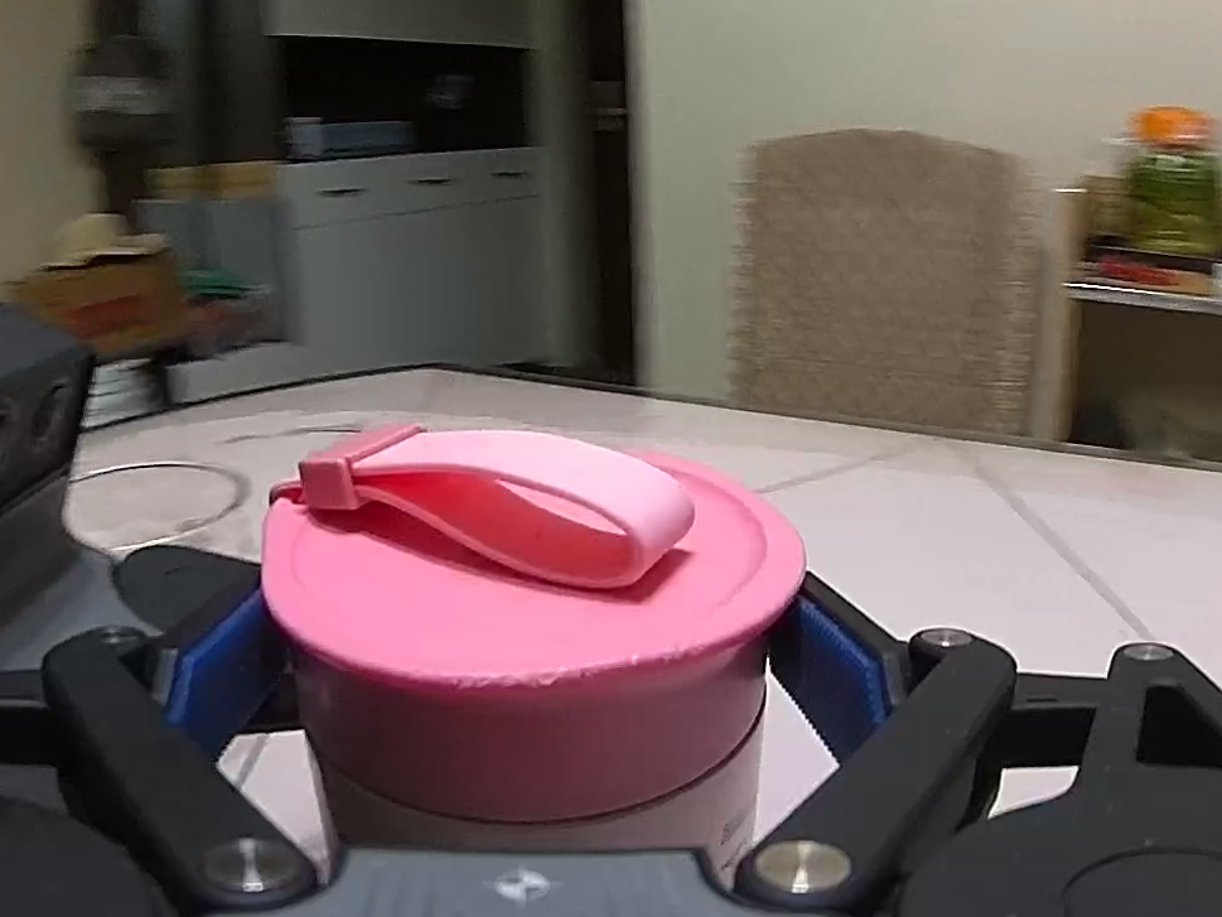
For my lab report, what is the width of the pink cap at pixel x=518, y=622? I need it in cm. 6.6 centimetres.
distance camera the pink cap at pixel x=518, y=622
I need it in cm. 12.1 centimetres.
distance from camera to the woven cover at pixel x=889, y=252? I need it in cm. 118.8 centimetres.
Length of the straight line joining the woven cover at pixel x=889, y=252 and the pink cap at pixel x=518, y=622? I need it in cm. 118.8 centimetres.
